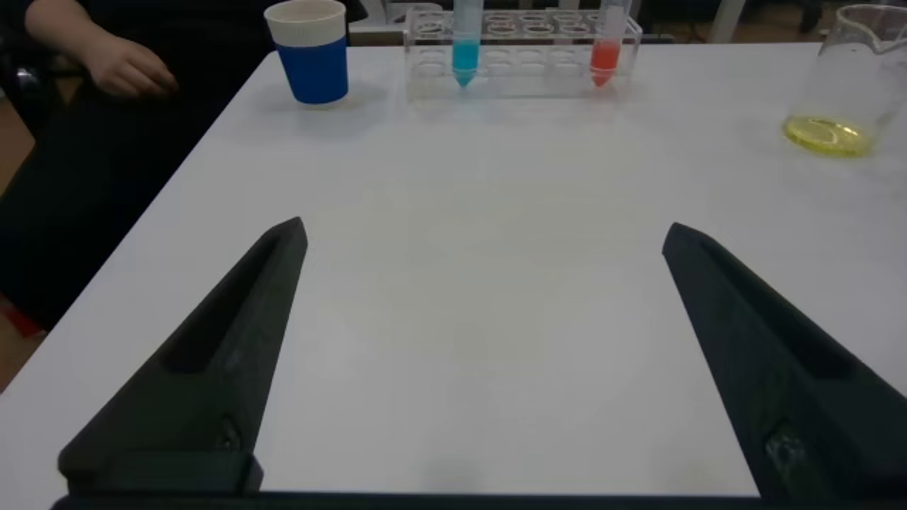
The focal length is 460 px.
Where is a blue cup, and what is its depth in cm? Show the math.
Location: (306, 58)
Edge pixels: (280, 54), (345, 51)
Size in pixels = √((345 - 280)² + (54 - 51)²) = 65 px
Real size ≈ 6.3 cm
Distance from the camera = focal length × real size / size in pixels = 460 × 6.3 / 65 = 44.6 cm
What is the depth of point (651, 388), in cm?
25.1
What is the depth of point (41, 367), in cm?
26.4
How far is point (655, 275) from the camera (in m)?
0.31
